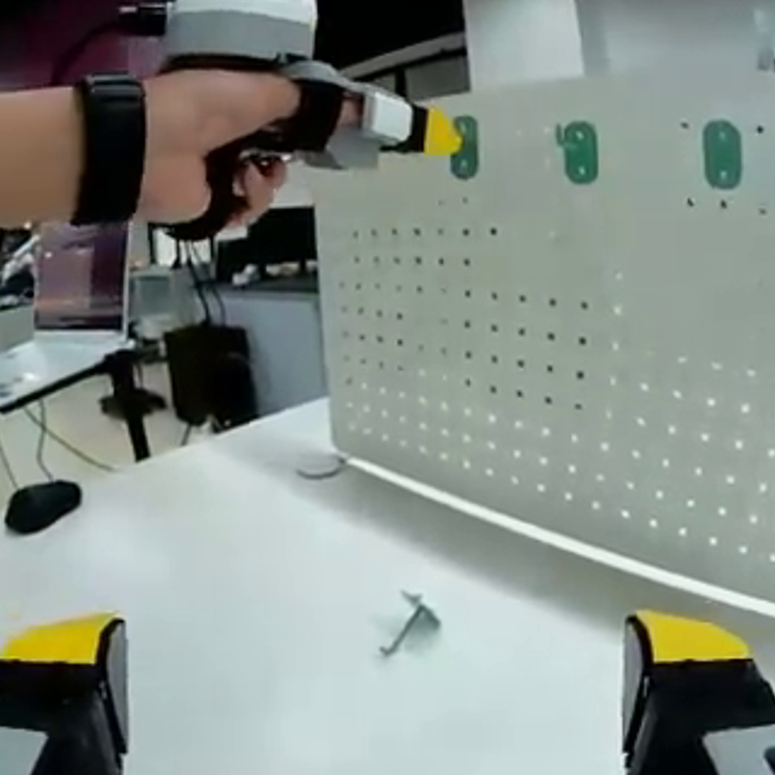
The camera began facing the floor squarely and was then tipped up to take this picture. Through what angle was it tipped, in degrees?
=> 72°
